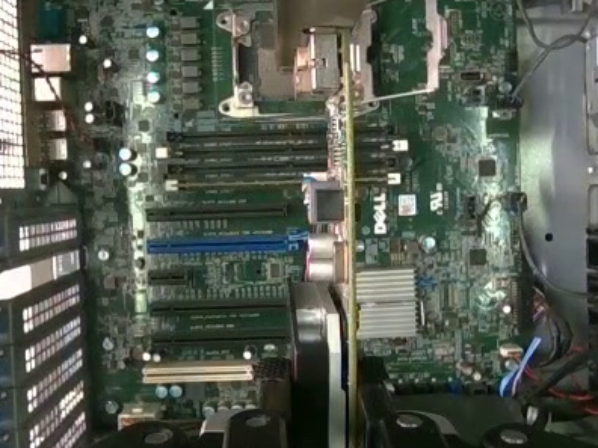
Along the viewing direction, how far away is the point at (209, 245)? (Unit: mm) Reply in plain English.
The point at (209, 245) sits about 382 millimetres away.
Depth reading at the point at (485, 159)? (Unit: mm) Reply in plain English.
It's 388 millimetres away.
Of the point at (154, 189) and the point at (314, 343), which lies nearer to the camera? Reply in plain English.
Looks like the point at (314, 343).
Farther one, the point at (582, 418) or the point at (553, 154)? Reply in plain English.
The point at (553, 154) is further away.
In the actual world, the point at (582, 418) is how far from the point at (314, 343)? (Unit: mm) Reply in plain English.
About 277 millimetres, straight-line.
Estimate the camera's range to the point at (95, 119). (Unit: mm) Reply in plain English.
Close to 376 millimetres.
